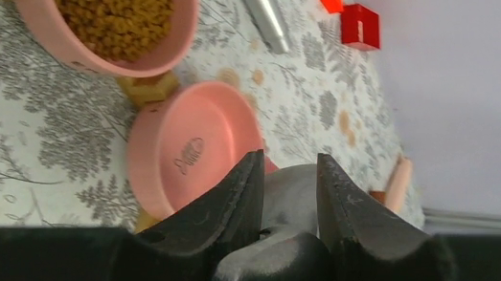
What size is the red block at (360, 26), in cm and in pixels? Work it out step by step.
Actual size ≈ 7.4 cm
Edge pixels: (360, 5), (360, 50)
Size in the image = 50 - 5 = 45 px
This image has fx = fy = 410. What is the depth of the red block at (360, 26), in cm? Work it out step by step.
Distance from the camera = focal length × actual size / size in the image = 410 × 7.4 / 45 = 67.4 cm
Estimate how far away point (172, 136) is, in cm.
34.1
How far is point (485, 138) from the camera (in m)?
0.858
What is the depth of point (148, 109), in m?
0.328
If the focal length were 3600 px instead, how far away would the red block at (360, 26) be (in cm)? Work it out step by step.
Distance from the camera = focal length × actual size / size in the image = 3600 × 7.4 / 45 = 592.0 cm
